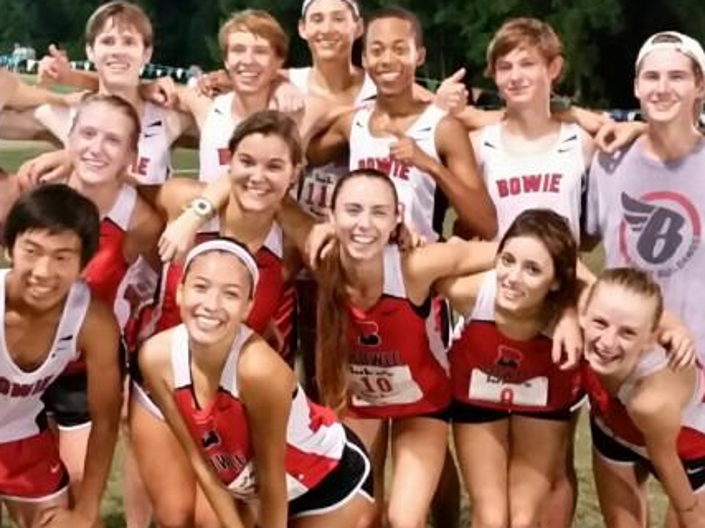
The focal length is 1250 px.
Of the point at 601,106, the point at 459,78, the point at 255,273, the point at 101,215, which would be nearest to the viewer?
the point at 255,273

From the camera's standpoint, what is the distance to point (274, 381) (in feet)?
10.5

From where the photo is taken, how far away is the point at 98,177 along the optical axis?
3.80 metres

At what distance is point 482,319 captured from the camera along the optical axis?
3.85 metres

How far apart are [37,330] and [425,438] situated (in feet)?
4.20

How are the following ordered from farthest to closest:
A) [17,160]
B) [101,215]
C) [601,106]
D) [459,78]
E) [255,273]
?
[601,106] → [17,160] → [459,78] → [101,215] → [255,273]

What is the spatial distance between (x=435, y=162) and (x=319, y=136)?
641 millimetres

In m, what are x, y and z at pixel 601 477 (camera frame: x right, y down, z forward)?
(0.74, 0.64, 3.82)

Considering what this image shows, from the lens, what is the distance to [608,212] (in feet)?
13.6

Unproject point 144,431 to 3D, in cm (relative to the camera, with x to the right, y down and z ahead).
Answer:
(-59, 48, 350)

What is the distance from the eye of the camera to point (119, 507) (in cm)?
557

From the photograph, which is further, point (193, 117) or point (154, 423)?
point (193, 117)

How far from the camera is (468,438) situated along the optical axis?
13.0 ft

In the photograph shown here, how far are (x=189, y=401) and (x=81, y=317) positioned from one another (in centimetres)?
38

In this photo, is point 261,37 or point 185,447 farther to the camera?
point 261,37

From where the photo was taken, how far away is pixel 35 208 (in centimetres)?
322

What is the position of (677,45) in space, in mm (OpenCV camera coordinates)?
(981, -663, 3977)

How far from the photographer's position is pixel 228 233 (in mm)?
3889

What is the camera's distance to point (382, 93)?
4437 mm

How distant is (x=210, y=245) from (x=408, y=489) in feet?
3.60

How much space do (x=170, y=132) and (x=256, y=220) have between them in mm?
1006

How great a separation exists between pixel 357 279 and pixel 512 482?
2.67ft

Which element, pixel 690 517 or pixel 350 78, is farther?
pixel 350 78
